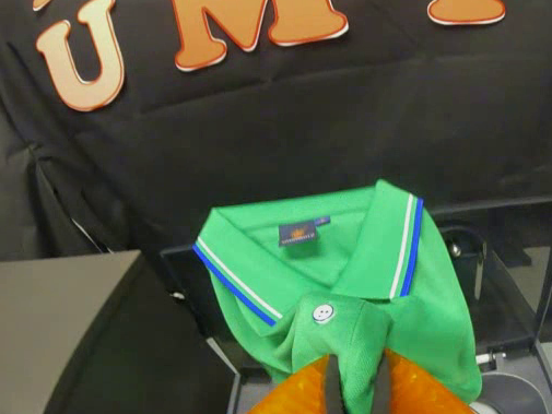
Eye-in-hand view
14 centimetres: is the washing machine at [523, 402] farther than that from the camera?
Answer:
Yes
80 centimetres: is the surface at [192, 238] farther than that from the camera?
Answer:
Yes
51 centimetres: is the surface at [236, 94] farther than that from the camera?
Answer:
Yes
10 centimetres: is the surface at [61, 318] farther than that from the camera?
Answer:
Yes
